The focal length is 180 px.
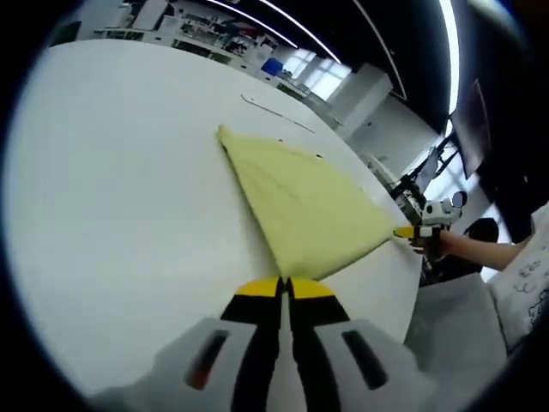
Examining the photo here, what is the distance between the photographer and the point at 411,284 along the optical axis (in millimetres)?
284

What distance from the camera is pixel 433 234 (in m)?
0.312

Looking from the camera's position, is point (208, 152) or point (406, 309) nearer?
point (208, 152)

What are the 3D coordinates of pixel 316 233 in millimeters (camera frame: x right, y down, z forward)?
(36, 33, 187)

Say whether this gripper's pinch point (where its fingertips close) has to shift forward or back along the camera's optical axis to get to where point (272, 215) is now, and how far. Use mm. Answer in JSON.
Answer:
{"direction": "forward", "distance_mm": 42}

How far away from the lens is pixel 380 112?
4.254 m

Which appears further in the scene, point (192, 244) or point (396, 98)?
point (396, 98)

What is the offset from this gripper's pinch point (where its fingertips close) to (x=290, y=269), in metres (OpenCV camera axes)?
(0.009, 0.002, 0.011)

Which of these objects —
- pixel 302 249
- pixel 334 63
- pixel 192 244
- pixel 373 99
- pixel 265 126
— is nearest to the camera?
pixel 192 244

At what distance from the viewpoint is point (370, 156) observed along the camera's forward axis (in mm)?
2257

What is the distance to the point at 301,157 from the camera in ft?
1.048

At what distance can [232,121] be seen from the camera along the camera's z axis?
0.272 m

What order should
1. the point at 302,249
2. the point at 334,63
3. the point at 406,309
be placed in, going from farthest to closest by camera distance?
the point at 334,63 > the point at 406,309 > the point at 302,249

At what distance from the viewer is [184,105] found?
0.218 m

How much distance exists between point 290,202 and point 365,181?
0.502 meters

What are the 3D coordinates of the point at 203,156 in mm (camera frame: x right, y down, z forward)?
(-82, -47, 172)

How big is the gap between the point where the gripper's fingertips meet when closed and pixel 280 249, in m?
0.023

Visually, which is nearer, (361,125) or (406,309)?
(406,309)

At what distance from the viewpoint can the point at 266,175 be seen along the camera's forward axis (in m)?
0.204

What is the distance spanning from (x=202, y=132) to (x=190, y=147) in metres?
0.041

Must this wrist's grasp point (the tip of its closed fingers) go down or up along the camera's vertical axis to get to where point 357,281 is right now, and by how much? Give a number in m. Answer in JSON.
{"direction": "down", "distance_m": 0.043}

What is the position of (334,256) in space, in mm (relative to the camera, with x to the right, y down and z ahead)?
(56, 58, 182)

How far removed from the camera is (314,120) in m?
0.836

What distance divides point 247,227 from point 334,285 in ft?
0.336

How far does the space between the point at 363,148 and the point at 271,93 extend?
474.3 centimetres

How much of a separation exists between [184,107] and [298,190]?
0.683 ft

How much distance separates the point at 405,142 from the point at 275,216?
17.177ft
